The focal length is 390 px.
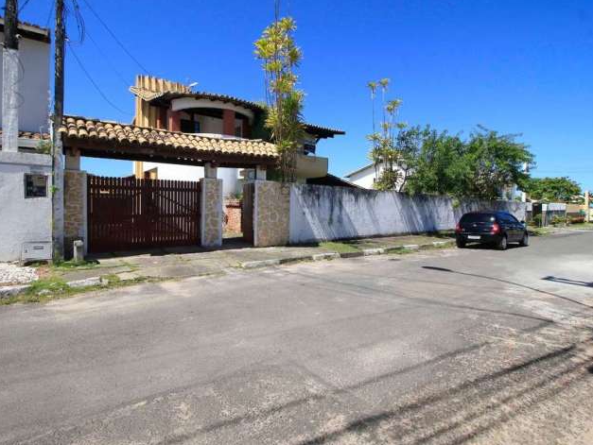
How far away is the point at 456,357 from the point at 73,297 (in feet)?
21.3

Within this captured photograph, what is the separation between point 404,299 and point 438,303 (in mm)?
573

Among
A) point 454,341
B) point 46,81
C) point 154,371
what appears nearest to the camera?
point 154,371

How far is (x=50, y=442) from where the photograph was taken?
2.75 m

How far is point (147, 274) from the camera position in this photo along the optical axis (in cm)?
895

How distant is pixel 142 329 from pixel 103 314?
117 centimetres

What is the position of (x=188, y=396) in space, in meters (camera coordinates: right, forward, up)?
(-0.94, 3.43, -1.52)

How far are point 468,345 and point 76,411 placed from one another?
13.7 feet

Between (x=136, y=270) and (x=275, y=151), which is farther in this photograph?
(x=275, y=151)

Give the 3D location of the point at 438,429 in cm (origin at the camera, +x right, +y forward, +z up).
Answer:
(108, 298, -158)

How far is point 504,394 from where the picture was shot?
3560mm

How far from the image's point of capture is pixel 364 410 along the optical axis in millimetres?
3216

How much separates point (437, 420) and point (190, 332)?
3260 mm

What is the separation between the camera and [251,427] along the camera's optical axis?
2958 mm

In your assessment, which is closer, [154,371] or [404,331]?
[154,371]

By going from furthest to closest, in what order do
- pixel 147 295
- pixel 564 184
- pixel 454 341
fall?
pixel 564 184 → pixel 147 295 → pixel 454 341

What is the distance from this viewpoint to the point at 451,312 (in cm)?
619

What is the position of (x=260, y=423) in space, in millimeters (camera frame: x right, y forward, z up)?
(-276, 3012, -1548)

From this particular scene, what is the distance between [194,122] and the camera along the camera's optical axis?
72.7 feet

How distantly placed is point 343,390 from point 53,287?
6.42m

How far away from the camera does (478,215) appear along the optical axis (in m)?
16.7

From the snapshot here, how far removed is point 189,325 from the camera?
5.46 meters

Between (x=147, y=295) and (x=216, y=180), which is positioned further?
(x=216, y=180)
